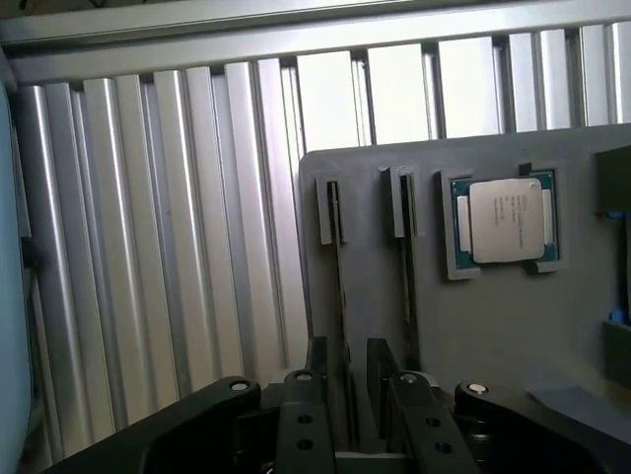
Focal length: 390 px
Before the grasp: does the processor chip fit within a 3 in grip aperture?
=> yes
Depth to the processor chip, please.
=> Roughly 7.8 in.
